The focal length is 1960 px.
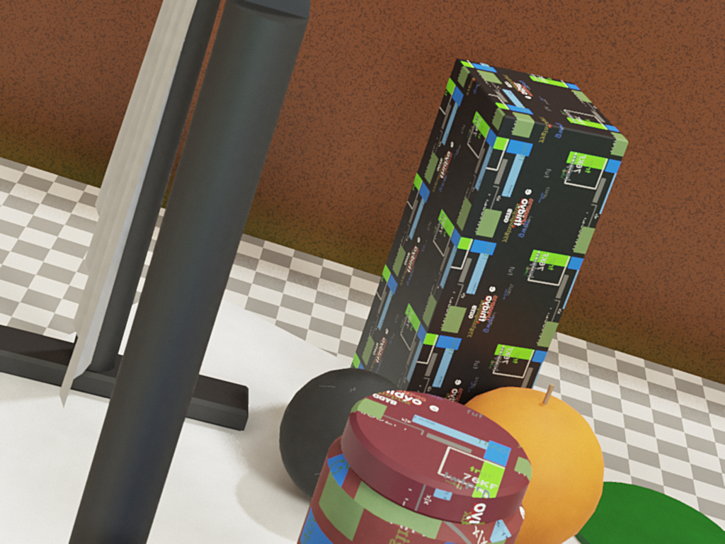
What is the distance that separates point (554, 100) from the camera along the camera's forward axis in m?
0.948

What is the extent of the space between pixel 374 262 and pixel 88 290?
1.847 feet

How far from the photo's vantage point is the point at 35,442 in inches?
35.40

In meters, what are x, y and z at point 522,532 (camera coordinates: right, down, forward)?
(0.074, 0.120, 0.908)

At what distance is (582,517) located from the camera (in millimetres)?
918

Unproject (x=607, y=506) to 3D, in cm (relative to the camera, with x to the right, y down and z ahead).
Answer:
(12.6, 12.0, 100.7)

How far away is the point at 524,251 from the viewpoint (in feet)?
3.079

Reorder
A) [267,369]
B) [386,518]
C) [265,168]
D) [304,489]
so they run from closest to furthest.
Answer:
[386,518] → [304,489] → [267,369] → [265,168]

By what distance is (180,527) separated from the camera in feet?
2.860

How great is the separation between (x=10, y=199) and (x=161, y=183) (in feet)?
0.811

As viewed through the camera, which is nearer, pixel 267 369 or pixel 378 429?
pixel 378 429

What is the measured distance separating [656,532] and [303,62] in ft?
1.247

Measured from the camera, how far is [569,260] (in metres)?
0.947

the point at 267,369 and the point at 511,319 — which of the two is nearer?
the point at 511,319

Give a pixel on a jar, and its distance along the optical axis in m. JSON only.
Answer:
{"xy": [418, 477], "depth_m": 0.693}

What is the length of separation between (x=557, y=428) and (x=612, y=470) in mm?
159

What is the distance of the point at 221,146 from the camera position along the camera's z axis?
52.4 cm

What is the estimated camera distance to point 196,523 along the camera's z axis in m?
0.878
